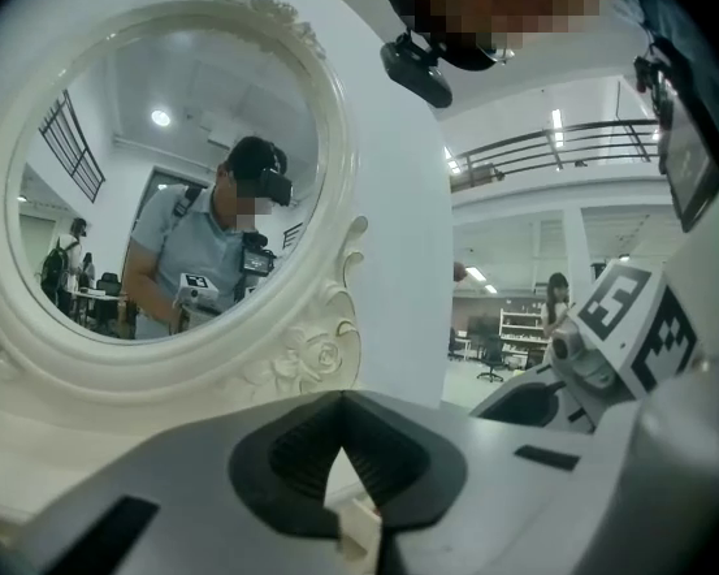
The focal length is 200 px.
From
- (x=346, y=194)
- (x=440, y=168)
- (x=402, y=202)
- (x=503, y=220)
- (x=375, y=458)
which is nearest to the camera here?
(x=375, y=458)

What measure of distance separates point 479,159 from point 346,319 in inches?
146.08

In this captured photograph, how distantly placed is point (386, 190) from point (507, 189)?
254.4 centimetres

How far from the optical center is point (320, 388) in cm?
25.4

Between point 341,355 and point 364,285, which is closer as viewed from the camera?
point 341,355

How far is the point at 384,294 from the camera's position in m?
0.423

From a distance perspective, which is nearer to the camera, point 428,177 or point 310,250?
point 310,250

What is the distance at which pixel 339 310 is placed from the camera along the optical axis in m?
0.287

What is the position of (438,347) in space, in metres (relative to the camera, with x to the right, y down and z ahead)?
(0.289, 0.216, 0.674)

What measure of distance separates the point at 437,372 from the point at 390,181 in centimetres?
64.9

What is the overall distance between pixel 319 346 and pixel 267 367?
0.229ft

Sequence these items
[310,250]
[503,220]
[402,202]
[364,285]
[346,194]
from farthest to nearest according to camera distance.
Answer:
[503,220] > [402,202] > [364,285] > [346,194] > [310,250]

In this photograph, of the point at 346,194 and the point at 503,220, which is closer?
the point at 346,194

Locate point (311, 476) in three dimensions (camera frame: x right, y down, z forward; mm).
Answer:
(-19, 85, 64)

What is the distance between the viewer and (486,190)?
2.206 meters

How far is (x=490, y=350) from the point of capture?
425.7cm

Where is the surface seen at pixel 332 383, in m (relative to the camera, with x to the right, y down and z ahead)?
(-0.039, 0.143, 0.272)

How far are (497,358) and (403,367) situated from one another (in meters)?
5.057

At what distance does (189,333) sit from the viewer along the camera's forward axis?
0.487 ft

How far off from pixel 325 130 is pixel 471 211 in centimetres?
273.8

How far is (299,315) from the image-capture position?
0.235 meters

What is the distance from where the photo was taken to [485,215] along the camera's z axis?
227.1cm

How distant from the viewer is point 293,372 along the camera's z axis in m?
0.224
